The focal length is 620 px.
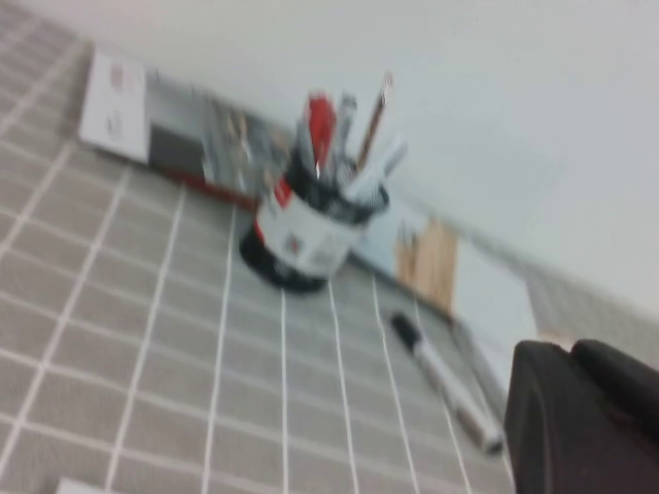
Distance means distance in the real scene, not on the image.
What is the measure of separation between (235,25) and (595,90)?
0.440 m

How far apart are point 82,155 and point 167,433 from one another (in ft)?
0.895

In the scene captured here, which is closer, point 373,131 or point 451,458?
point 451,458

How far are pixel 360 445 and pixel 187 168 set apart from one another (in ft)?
0.918

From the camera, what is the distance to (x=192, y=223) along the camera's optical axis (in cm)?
51.7

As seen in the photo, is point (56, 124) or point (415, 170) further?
point (415, 170)

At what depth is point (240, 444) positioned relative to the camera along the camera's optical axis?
0.362m

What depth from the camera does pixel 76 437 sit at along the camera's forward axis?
313mm

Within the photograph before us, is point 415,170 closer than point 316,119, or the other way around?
point 316,119

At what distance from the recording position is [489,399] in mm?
538

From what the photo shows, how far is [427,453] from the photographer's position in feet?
1.447

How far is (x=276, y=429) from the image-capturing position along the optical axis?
0.386m

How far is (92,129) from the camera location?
517 mm

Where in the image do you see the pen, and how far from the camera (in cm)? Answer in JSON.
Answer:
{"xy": [445, 381], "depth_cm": 50.8}

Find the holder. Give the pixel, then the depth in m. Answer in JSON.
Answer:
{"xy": [309, 242], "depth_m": 0.484}

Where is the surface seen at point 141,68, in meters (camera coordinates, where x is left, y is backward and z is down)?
(0.194, -0.674, -0.201)

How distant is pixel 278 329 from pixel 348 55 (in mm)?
400

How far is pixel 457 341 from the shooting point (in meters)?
0.593

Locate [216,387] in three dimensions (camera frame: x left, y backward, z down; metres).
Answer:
(0.066, -0.387, 0.082)
